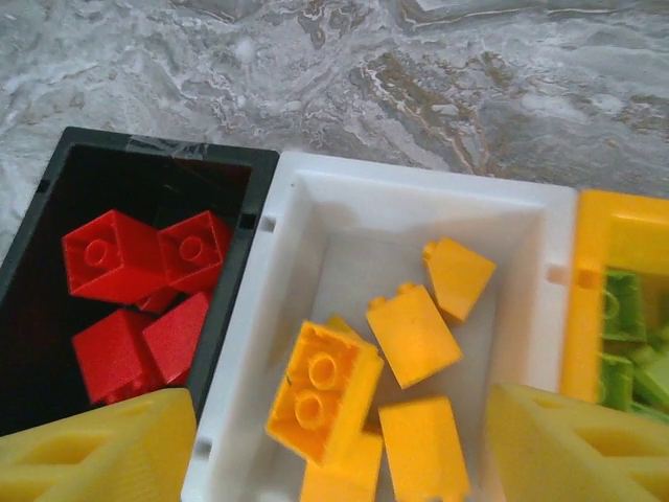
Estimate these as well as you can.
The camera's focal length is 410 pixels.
If a vertical crop line were drawn between the orange lego located at (332, 371) and the red lego located at (112, 253), which side, right or left, should you keep to retain the orange lego located at (332, 371)?
Right.
Would sliding the orange lego located at (332, 371) rightward in the image start closing the horizontal gap to the red lego located at (112, 253)?
No.
Cropping away the upper part of the picture bit by bit, which of the red lego located at (112, 253) or the orange lego located at (332, 371) is the last to remain?
The orange lego.
